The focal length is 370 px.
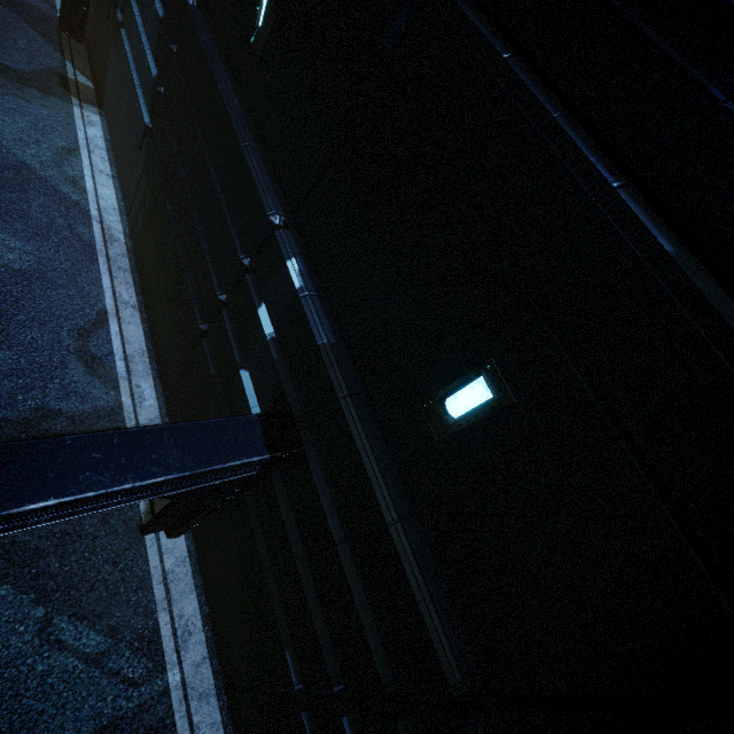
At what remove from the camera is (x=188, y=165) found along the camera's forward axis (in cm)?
729

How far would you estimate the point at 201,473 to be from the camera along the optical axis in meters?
3.83

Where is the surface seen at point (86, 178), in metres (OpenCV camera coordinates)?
(-8.24, -5.54, 10.78)

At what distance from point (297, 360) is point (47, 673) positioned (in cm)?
632

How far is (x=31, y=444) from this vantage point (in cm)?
305

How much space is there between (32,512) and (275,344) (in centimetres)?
316

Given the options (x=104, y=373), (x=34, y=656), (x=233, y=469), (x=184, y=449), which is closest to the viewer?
(x=184, y=449)

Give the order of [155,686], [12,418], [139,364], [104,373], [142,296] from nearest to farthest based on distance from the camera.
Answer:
1. [155,686]
2. [12,418]
3. [104,373]
4. [139,364]
5. [142,296]

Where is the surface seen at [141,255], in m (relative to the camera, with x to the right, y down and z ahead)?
(-6.14, -3.05, 10.00)

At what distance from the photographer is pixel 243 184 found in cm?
584

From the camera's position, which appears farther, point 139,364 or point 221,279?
point 139,364

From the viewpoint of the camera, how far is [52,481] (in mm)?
3016

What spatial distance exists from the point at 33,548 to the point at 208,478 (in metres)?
4.65

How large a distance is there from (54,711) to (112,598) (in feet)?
4.90

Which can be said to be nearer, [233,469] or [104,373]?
[233,469]

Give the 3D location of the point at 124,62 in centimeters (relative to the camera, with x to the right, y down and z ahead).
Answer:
(-673, -845, 1019)

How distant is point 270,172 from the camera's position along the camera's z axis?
5.86 metres

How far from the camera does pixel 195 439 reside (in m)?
3.94

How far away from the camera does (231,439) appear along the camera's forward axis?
4.20m

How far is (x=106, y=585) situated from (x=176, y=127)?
9.05 m

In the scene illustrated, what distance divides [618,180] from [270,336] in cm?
438

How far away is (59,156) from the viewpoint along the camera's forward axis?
10.6 m

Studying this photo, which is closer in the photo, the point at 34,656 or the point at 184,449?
the point at 184,449
